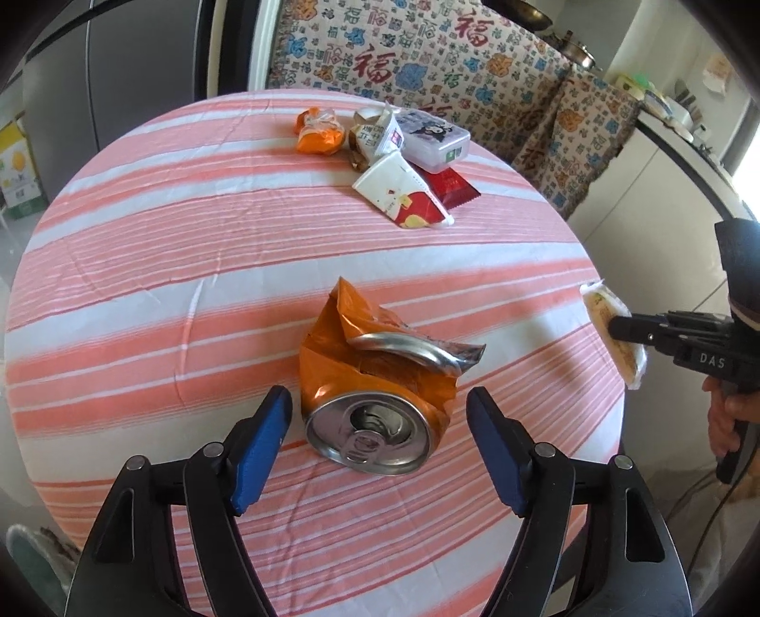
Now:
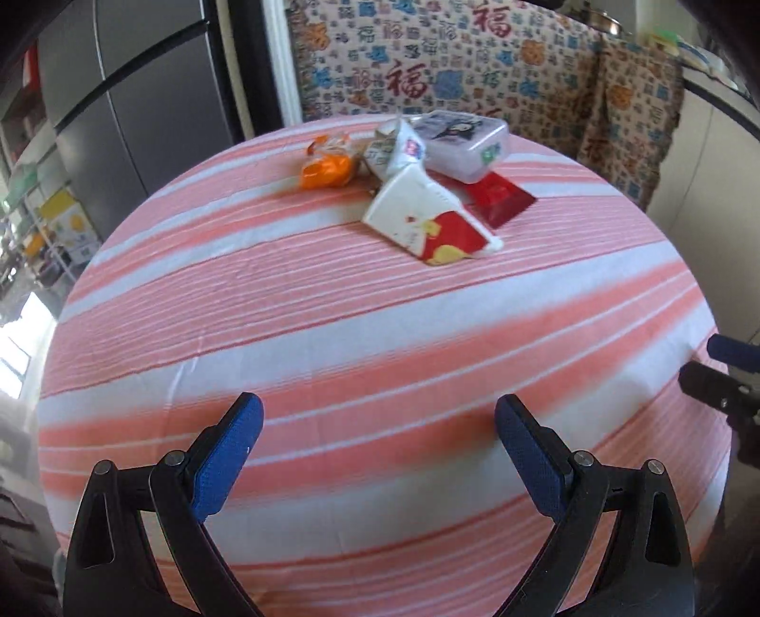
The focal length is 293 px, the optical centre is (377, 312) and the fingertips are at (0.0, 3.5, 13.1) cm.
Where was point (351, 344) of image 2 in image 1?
[351, 272]
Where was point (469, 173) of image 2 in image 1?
[432, 165]
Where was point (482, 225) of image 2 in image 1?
[441, 206]
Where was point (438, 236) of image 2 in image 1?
[409, 208]
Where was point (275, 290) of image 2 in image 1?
[283, 227]
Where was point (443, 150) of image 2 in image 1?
[417, 144]
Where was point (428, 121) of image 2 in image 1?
[407, 117]
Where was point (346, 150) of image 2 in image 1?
[337, 126]
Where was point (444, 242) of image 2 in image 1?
[413, 212]
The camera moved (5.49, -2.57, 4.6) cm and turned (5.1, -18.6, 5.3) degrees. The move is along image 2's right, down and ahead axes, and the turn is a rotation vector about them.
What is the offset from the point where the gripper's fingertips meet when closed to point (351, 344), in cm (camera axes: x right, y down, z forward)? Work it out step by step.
Same point in image 1: (351, 272)
Lens distortion: small
Without the rotation = (351, 272) rotated by (-5.1, 18.6, -5.3) degrees = (445, 296)
Disparity in x = 445 − 351 = 94 px
Pixels from centre = 445 − 377 = 68 px
Depth = (focal length × move right − pixels from centre × move ahead) / disparity = (293 × 5.49 − 68 × 4.6) / 94 = (1608.57 − 312.8) / 94 = 1295.77 / 94 = 13.8 cm
Right of the camera = (x − centre x) × depth / focal length = (351 − 377) × 13.8 / 293 = -1.2 cm
Down from the camera = (y − centre y) × depth / focal length = (344 − 312) × 13.8 / 293 = 1.5 cm
From the fingertips = (right, down, depth) − fingertips = (-1.2, 1.5, 13.8) − (0.0, 3.5, 13.1) = (-1.2, -2.0, 0.7) cm
Between the fingers? maybe
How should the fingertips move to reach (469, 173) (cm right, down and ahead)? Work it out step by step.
Same point in image 1: (432, 165)
Lens distortion: too large to triangulate
Depth by eye ≈ 18.8 cm
Right of the camera ≈ 6.7 cm
Down from the camera ≈ -10.1 cm
From the fingertips = (right, down, depth) − fingertips = (6.7, -10.1, 18.8) − (0.0, 3.5, 13.1) = (6.7, -13.6, 5.7) cm
Between the fingers? no
